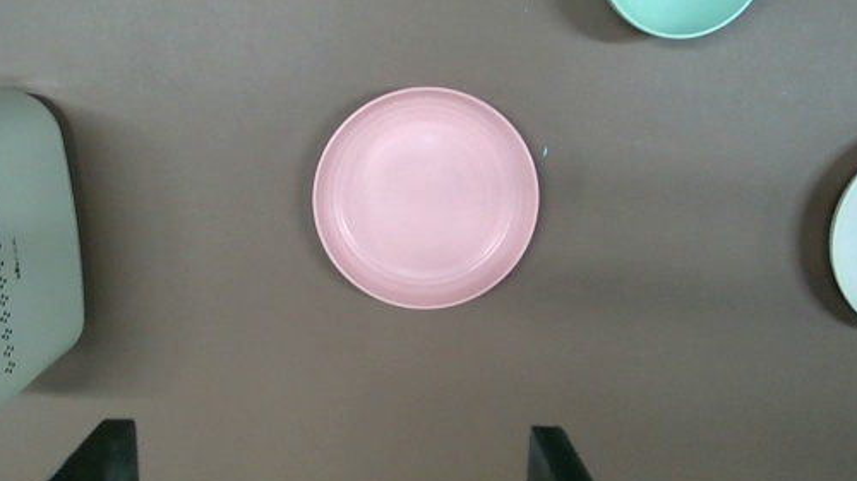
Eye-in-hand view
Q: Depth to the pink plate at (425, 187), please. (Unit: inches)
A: 23.7 in
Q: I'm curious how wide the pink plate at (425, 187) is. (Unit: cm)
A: 19.9 cm
